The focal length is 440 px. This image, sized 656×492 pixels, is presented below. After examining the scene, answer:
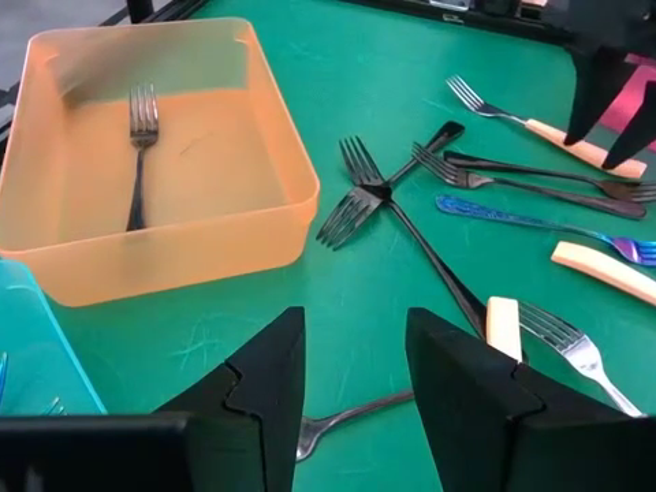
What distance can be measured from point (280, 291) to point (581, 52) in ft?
0.922

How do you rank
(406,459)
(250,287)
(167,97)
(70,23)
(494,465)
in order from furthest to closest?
(70,23), (167,97), (250,287), (406,459), (494,465)

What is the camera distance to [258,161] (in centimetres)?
38.2

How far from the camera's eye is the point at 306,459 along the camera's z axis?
0.765 feet

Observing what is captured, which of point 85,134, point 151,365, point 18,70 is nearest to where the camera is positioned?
point 151,365

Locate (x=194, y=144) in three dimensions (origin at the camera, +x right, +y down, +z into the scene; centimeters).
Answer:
(-11.9, -9.0, 39.0)

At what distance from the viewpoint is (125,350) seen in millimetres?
263

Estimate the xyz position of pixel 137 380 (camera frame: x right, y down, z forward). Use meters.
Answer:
(-0.111, 0.078, 0.252)

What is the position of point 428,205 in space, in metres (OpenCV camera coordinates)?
(0.082, -0.033, 0.365)

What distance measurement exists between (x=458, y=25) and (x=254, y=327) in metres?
0.503

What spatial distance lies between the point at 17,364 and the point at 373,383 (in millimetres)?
209

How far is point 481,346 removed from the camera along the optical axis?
8.3 centimetres

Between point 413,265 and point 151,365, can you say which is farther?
point 413,265

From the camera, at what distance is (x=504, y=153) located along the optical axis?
416mm

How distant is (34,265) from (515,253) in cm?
31.7

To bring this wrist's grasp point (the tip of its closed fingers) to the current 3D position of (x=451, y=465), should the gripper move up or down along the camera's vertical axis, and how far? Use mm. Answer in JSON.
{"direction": "down", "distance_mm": 20}

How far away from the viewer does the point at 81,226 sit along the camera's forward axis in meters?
0.322

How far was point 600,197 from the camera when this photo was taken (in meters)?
0.386

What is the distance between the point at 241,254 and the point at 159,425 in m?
0.247

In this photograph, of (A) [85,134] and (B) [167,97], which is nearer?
(A) [85,134]

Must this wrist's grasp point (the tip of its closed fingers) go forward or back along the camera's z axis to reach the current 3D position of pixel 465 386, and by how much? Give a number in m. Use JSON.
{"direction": "back", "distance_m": 0.036}

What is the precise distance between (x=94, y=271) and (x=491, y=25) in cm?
56.0

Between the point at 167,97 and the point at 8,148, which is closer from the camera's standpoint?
the point at 8,148

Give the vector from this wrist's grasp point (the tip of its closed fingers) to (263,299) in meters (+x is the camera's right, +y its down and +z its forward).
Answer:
(-0.051, 0.016, 0.184)

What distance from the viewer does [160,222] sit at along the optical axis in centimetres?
33.0

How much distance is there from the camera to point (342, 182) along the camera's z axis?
375 millimetres

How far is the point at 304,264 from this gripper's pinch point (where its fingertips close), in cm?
20.8
